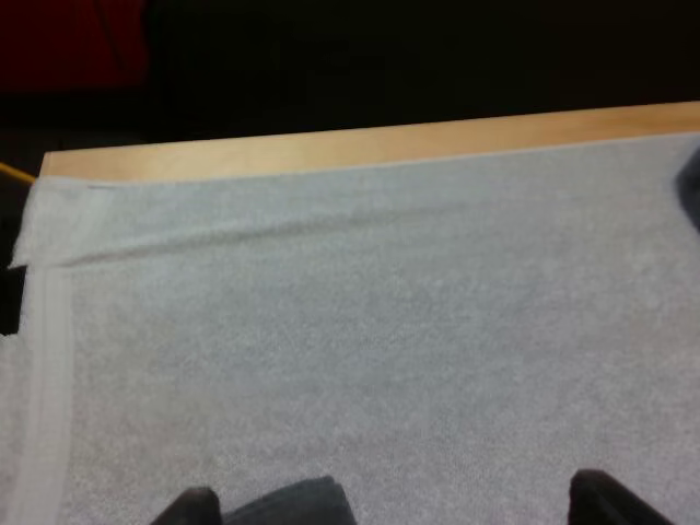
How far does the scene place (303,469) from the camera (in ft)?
1.21

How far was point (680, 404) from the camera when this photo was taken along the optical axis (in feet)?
1.29

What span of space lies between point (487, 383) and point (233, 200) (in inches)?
8.05

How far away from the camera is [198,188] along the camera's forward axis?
452 millimetres

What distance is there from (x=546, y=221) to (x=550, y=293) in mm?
55

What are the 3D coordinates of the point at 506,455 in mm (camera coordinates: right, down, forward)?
(80, 102, 375)

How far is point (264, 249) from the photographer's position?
0.43 m

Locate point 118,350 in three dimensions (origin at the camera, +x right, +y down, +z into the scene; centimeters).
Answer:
(-14.6, 4.5, 39.8)

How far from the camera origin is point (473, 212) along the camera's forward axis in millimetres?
454

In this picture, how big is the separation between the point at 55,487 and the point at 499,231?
1.007ft

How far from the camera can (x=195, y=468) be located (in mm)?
367

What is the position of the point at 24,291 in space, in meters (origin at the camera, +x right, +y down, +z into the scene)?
(-0.209, 0.011, 0.413)

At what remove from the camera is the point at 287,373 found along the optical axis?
394mm

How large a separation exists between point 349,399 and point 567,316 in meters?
0.15

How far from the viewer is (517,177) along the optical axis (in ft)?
1.54

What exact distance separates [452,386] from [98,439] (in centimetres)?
20.2

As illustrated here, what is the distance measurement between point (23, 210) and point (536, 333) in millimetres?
340

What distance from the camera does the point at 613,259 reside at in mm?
440
